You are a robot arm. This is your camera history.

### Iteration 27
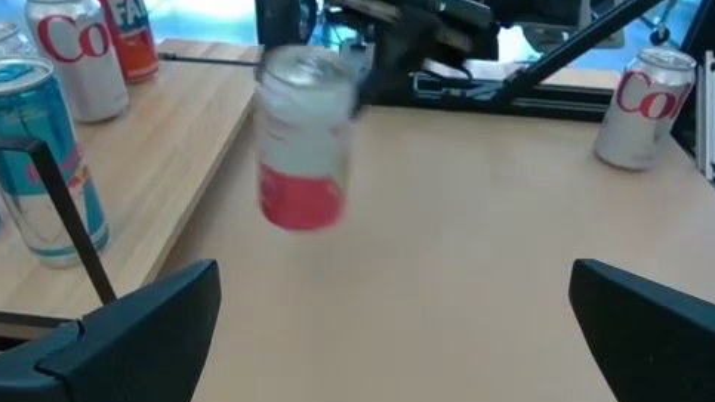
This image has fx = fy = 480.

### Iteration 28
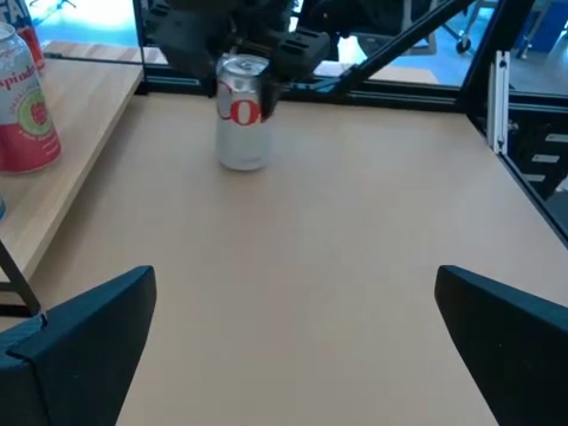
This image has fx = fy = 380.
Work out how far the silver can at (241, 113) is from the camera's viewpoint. 41.4 cm
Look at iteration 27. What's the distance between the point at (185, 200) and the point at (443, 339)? 23.7 cm
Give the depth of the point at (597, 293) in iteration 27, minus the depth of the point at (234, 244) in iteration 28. -29.3 cm
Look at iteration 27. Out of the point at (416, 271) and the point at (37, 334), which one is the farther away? the point at (416, 271)
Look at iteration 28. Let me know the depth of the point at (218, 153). 47.4 cm
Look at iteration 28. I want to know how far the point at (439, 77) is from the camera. 70.3 cm
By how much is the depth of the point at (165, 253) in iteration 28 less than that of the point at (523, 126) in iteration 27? 24.5 cm
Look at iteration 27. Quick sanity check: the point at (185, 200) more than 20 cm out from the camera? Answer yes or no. yes
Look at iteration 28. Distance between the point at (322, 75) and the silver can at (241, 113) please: 29.8 cm
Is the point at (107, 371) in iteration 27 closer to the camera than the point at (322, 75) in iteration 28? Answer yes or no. yes
